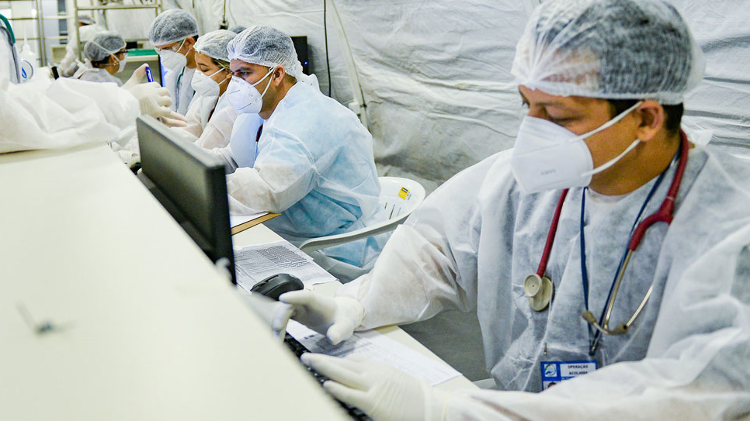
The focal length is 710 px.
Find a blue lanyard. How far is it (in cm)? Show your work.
Pixel: (585, 259)
Edges: (589, 352), (667, 165)
Size in pixels = √((667 − 589)² + (352 − 165)²) = 203 px
Actual size ≈ 26.0 cm
Distance = focal length × actual size ÷ size in pixels = 710 × 26.0 ÷ 203 = 90.9 cm
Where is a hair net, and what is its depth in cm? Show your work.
Pixel: (607, 47)
Edges: (520, 40), (701, 53)
Size in pixels = √((701 − 520)² + (53 − 40)²) = 181 px
Actual size ≈ 22.5 cm
Distance = focal length × actual size ÷ size in pixels = 710 × 22.5 ÷ 181 = 88.3 cm
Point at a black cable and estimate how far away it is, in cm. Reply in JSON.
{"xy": [324, 12], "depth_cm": 307.8}
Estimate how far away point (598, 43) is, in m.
0.87
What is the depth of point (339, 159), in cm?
172.5
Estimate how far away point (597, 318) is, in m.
0.90
